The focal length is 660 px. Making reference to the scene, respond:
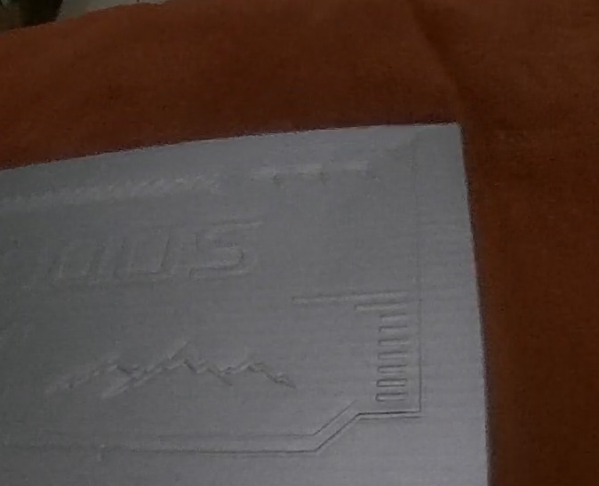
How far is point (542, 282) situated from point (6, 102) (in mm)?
514

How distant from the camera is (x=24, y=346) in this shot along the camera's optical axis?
0.162 meters

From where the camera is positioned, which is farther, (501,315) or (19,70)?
(19,70)

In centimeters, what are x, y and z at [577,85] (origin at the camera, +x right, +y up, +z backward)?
(21.4, 13.1, -48.3)

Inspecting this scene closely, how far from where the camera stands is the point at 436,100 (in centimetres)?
49.8

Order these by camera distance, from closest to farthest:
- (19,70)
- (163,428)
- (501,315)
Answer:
(163,428) < (501,315) < (19,70)

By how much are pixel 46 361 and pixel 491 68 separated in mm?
442

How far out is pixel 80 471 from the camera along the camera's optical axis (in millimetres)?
134

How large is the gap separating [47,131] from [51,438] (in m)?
0.484

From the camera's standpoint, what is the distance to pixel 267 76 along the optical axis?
545 millimetres

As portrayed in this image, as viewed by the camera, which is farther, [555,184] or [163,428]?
[555,184]

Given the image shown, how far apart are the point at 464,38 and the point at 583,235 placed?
7.95 inches

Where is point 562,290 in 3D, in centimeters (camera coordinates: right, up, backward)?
(16.6, -2.5, -39.9)

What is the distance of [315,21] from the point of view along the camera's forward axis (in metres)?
0.570

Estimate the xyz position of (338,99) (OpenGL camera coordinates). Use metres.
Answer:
(0.030, 0.114, -0.515)

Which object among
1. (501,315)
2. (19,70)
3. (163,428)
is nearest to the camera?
(163,428)

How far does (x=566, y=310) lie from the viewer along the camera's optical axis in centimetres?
39.2

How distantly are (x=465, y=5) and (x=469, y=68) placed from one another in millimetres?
80

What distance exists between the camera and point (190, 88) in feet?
1.825

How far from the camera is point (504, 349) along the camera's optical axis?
0.386 metres

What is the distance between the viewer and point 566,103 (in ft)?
1.560

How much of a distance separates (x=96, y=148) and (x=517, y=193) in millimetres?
336
